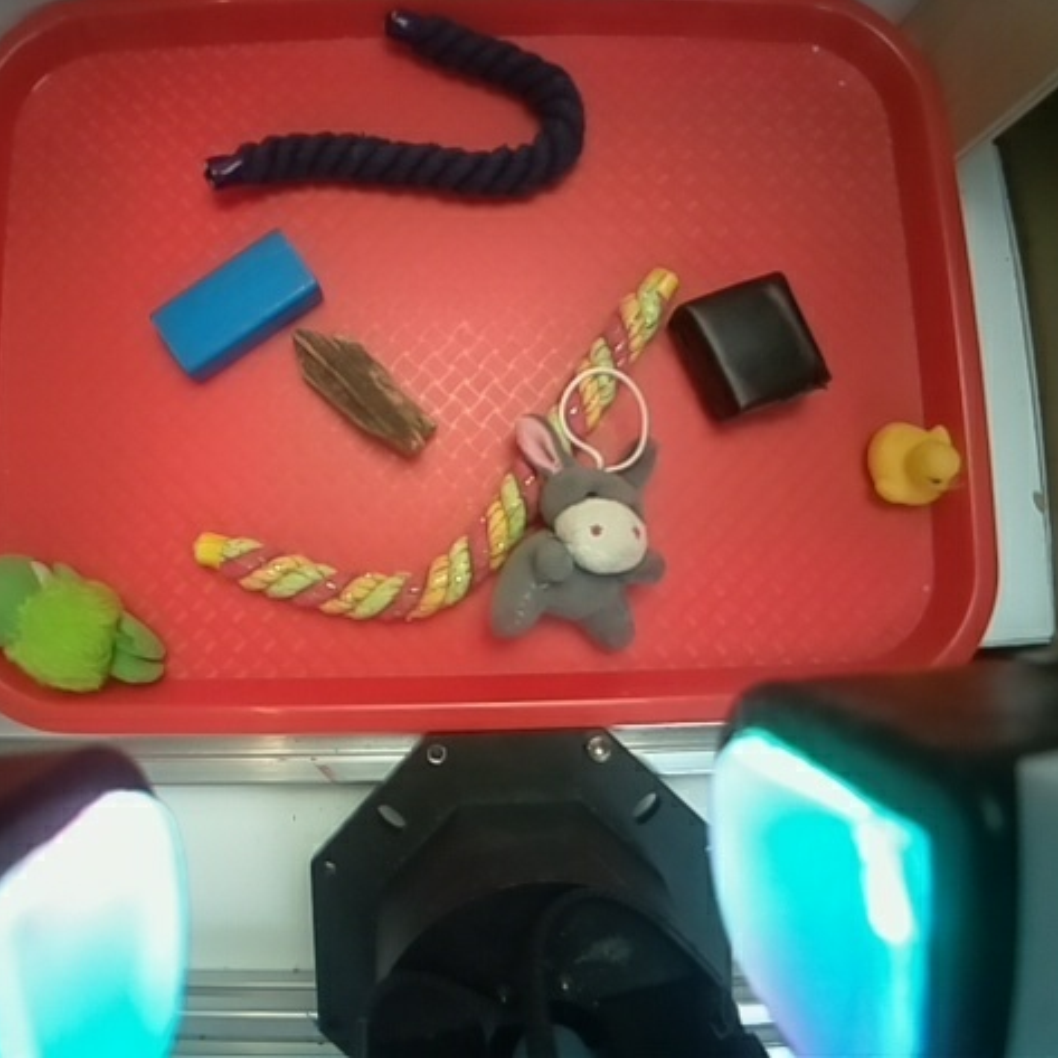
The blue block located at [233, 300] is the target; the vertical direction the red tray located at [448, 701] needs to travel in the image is up.
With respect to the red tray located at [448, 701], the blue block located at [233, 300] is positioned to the left in the frame.
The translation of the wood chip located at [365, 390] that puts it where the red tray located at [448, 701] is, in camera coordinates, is 3.1 cm to the right, 11.6 cm down and 0.4 cm back.
